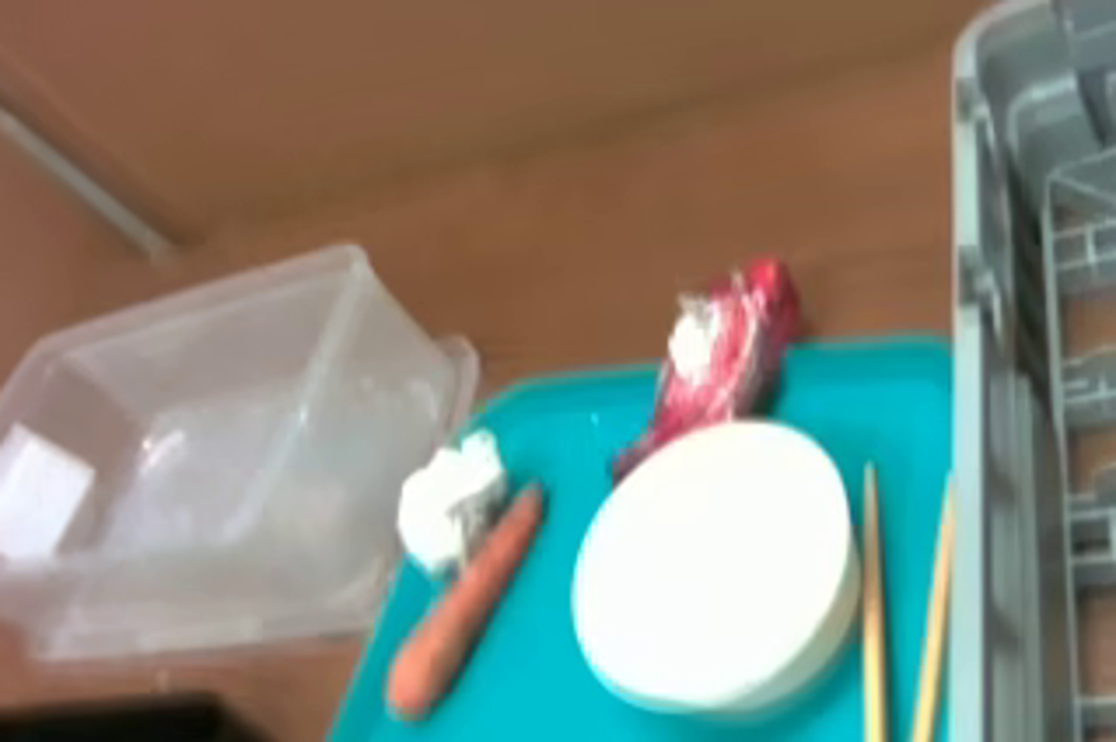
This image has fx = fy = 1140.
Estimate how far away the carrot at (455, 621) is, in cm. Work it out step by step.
Physical span ≈ 12.2 cm
Endpoints: (396, 711), (542, 492)
Apparent span = √((542 − 396)² + (711 − 492)²) = 263 px
Distance from the camera = focal length × physical span / apparent span = 1140 × 12.2 / 263 = 52.9 cm
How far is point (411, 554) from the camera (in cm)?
58.3
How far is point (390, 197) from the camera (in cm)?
86.5
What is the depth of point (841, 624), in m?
0.42
